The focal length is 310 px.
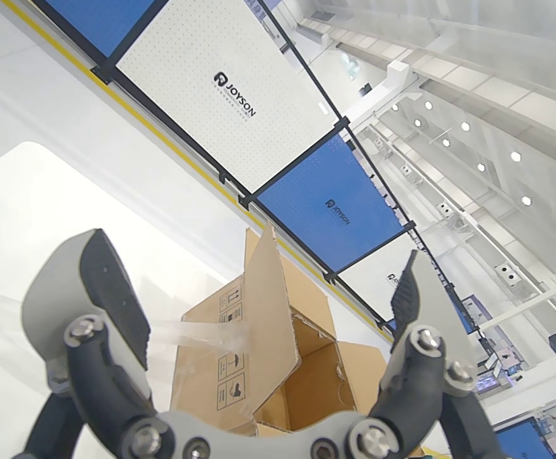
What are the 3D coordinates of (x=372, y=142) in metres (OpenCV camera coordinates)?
(2.188, -2.010, 7.191)

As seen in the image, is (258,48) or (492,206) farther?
(492,206)

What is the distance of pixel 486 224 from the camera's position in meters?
6.842

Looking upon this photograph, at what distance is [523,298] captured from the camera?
19.389 ft

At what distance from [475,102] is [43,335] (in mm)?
7671

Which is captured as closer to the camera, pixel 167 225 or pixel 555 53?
pixel 167 225

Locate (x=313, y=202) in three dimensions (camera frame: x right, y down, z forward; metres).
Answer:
(0.338, -0.260, 2.963)

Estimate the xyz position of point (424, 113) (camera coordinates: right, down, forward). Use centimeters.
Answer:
(332.4, -264.8, 708.7)

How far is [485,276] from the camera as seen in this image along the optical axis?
6.400 m

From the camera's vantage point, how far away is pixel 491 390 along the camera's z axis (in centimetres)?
528.4

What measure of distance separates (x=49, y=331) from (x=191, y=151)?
2641 mm

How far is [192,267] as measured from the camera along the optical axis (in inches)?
26.39

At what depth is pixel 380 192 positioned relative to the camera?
2976mm

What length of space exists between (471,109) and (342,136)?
5.065 meters

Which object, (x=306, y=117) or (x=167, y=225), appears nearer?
(x=167, y=225)

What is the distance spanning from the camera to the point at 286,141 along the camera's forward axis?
2576 mm

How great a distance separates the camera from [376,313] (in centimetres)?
409.1

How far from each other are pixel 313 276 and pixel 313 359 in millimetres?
2620

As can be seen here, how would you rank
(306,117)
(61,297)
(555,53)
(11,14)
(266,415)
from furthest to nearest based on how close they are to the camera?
(555,53) > (306,117) > (11,14) > (266,415) > (61,297)

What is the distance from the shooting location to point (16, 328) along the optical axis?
1.075ft

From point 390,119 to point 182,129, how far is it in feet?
20.569

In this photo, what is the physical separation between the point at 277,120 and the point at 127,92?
1139 millimetres

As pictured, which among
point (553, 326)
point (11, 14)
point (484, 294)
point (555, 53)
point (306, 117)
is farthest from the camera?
point (484, 294)
